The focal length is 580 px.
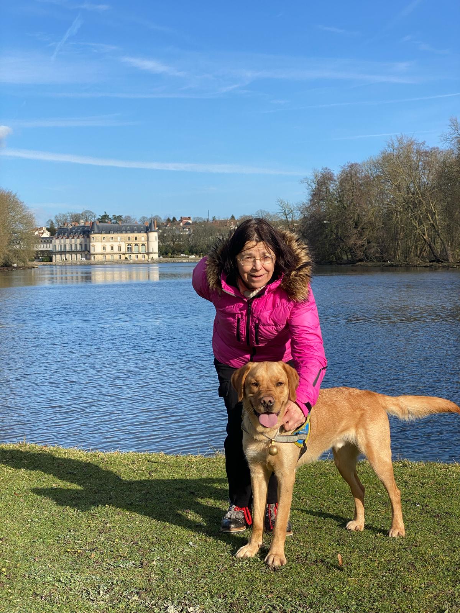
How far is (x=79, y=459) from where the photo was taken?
736cm

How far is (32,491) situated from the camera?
5.87 meters

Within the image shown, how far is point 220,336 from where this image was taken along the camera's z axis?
497 centimetres

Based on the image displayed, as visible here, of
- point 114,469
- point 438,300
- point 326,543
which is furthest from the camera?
point 438,300

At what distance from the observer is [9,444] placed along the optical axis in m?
8.30

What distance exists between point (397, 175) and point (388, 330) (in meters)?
50.9

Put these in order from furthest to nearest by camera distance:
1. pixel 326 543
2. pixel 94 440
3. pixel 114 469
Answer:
1. pixel 94 440
2. pixel 114 469
3. pixel 326 543

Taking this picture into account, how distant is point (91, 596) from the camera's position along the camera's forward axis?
377cm

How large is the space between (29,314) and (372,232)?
55.7 metres

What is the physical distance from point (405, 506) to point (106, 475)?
3.25 m

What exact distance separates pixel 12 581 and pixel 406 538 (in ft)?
9.68

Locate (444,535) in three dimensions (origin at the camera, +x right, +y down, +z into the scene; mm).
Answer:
(1707, 1823, 4621)

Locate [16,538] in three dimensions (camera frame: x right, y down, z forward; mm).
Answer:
(-1692, 1844, 4613)

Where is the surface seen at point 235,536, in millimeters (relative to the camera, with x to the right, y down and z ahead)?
(42, 1879, 4754)

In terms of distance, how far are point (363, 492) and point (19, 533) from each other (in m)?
2.90

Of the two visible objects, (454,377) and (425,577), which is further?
(454,377)

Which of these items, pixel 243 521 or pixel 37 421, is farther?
pixel 37 421

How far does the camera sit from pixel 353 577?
13.1ft

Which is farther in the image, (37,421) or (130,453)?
(37,421)

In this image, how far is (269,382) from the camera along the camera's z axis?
417cm

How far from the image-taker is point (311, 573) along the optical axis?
159 inches

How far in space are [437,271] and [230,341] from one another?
57.6m

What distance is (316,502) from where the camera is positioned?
5.50 metres
